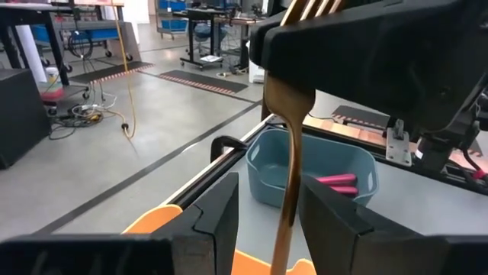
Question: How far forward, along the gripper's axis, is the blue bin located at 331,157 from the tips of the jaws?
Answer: 33.2 cm

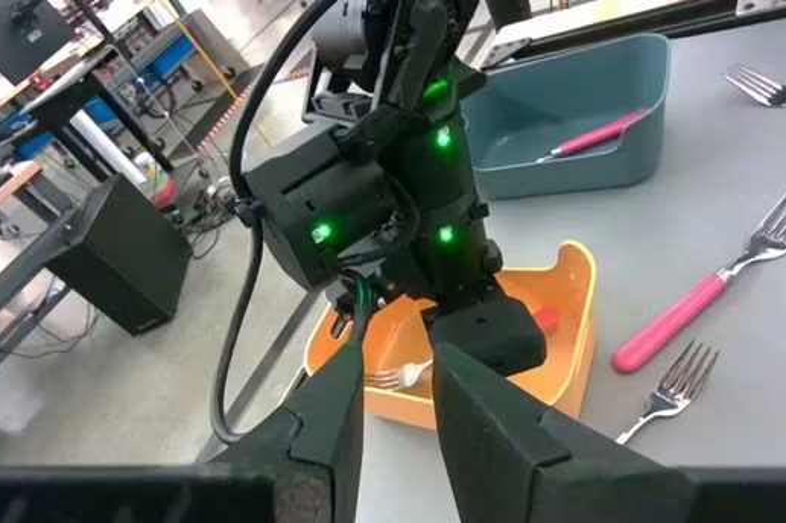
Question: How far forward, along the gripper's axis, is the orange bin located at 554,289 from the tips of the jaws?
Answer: 25.6 cm

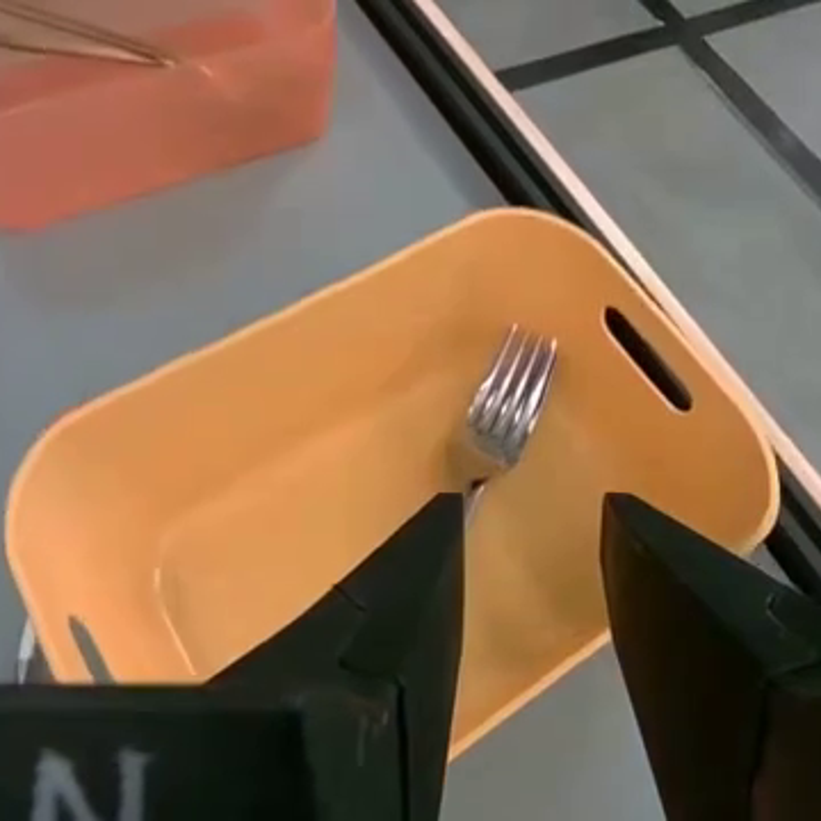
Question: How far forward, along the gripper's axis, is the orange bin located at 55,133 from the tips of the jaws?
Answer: 22.7 cm

